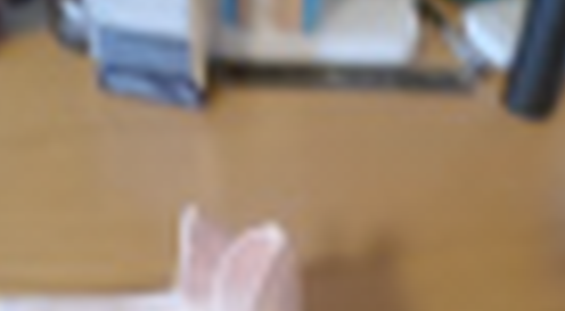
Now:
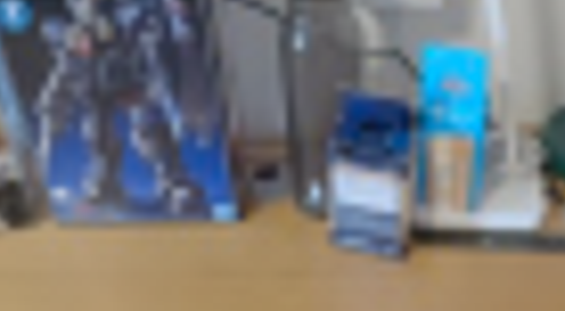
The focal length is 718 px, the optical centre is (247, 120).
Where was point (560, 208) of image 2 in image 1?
[441, 33]
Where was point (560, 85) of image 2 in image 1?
out of view
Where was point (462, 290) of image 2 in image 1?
[299, 154]
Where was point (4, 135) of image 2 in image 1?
out of view
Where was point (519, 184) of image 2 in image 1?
out of view
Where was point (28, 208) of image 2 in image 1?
out of view
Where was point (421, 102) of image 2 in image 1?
out of view
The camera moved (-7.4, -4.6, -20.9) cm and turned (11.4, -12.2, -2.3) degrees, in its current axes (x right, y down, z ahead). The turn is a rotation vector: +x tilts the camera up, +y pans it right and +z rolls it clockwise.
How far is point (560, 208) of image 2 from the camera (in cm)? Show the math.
Match in image 1: (441, 33)
Lens distortion: too large to triangulate
Depth by eye ≈ 65.4 cm
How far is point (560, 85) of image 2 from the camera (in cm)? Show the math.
Match in image 1: out of view, so can't triangulate
Depth by eye ≈ 77.9 cm
